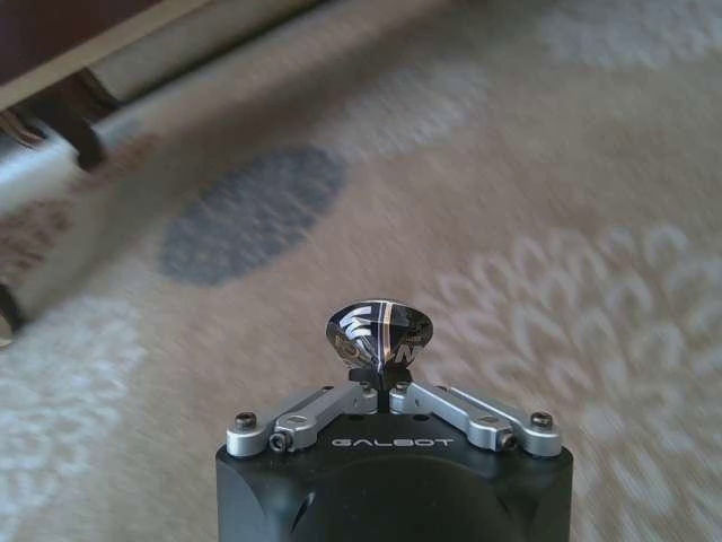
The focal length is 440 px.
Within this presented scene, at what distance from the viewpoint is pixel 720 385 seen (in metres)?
0.337

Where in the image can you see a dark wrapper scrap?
(380, 328)
